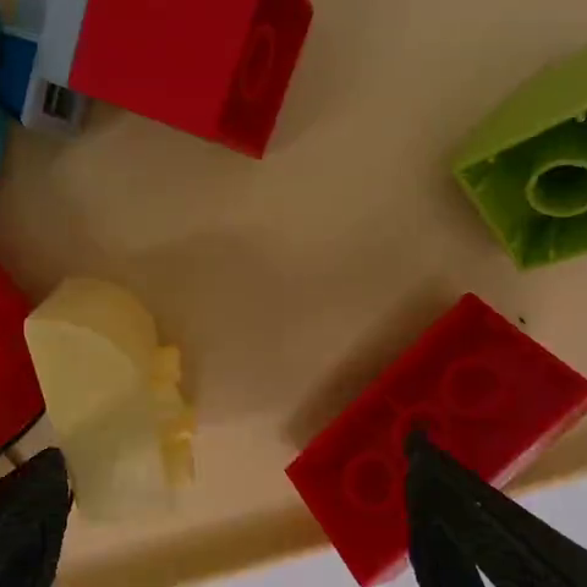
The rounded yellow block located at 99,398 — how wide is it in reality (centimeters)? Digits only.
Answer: 3.0
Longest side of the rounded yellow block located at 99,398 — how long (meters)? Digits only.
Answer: 0.053
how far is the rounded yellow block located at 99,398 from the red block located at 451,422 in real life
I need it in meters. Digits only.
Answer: 0.076
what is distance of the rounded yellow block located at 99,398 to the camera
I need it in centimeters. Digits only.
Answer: 9.3
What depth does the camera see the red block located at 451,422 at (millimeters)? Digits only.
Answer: 106
